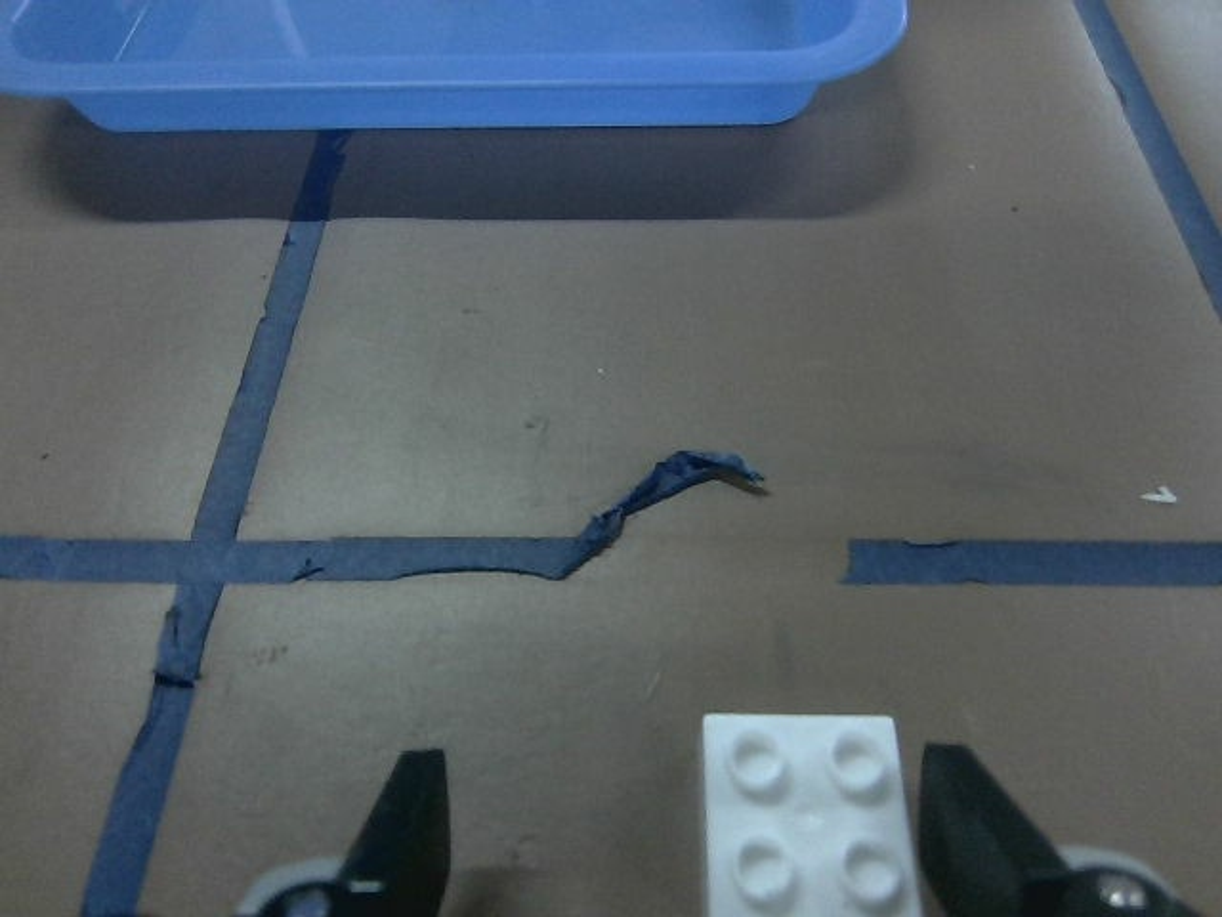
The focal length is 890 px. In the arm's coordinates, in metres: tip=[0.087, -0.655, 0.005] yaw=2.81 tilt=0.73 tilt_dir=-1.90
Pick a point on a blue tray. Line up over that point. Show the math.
Blue tray: at (142, 65)
Spot straight below the gripper: (679, 785)
Gap right in the image ≈ -0.133 m
Gap up in the image ≈ 0.173 m
Image right, in the arm's axes = (cos(yaw), sin(yaw)) = (cos(2.81), sin(2.81)) = (-0.946, 0.326)
Image up, in the arm's axes = (-sin(yaw), cos(yaw)) = (-0.326, -0.946)
Move = gap right · image right + gap up · image up = -0.133 · (-0.946, 0.326) + 0.173 · (-0.326, -0.946) = (0.069, -0.207) m
Target = tip + move = (0.087, -0.655) + (0.069, -0.207) = (0.156, -0.862) m
Distance to move = √(0.069² + (-0.207)²) = 0.218 m
Lined up before the move (within 0.02 m)? 0.218 ≥ 0.02, so no
